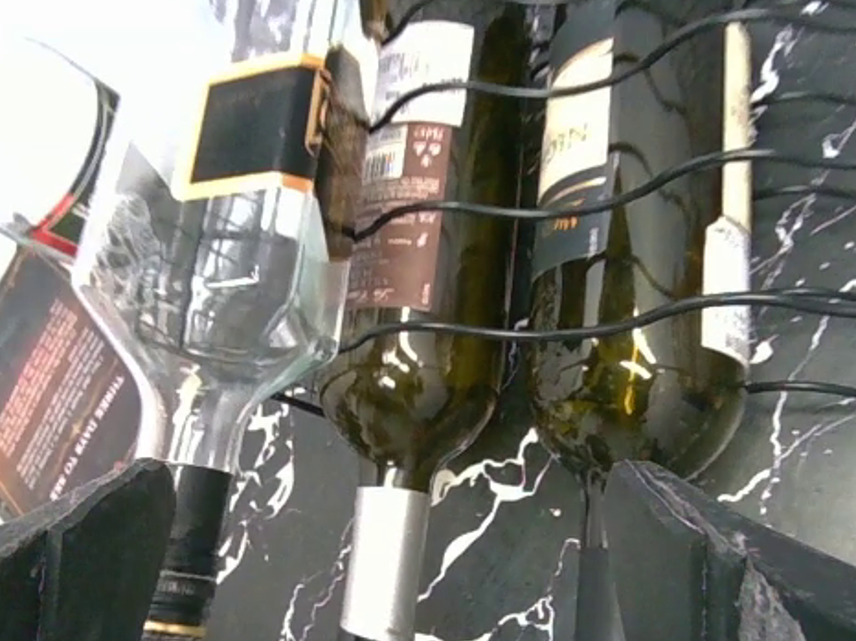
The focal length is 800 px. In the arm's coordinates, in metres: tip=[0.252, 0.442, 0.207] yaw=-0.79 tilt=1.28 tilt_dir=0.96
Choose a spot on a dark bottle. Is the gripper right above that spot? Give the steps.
Dark bottle: at (634, 303)
Going straight down, the gripper lands at: (658, 576)
Error right in the image ≈ 0.022 m (measured parallel to the ground, though from here the point appears left of the landing spot)
Error up in the image ≈ 0.075 m
Image right, in the arm's axes = (cos(yaw), sin(yaw)) = (cos(-0.79), sin(-0.79)) = (0.704, -0.710)
Image up, in the arm's axes = (-sin(yaw), cos(yaw)) = (0.710, 0.704)
Move = error right · image right + error up · image up = 0.022 · (0.704, -0.710) + 0.075 · (0.710, 0.704) = (0.069, 0.037) m
Goal = tip + move = (0.252, 0.442) + (0.069, 0.037) = (0.321, 0.479) m
Distance to move = √(0.069² + 0.037²) = 0.078 m
Lined up (within 0.02 m)? 0.078 ≥ 0.02, so no
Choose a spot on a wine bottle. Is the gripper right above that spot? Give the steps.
Wine bottle: at (425, 313)
Going straight down, the gripper lands at: (658, 576)
Error right in the image ≈ -0.055 m
Error up in the image ≈ 0.091 m
Image right, in the arm's axes = (cos(yaw), sin(yaw)) = (cos(-0.79), sin(-0.79)) = (0.704, -0.710)
Image up, in the arm's axes = (-sin(yaw), cos(yaw)) = (0.710, 0.704)
Move = error right · image right + error up · image up = -0.055 · (0.704, -0.710) + 0.091 · (0.710, 0.704) = (0.026, 0.103) m
Goal = tip + move = (0.252, 0.442) + (0.026, 0.103) = (0.278, 0.545) m
Distance to move = √(0.026² + 0.103²) = 0.106 m
Lined up (within 0.02 m)? 0.106 ≥ 0.02, so no
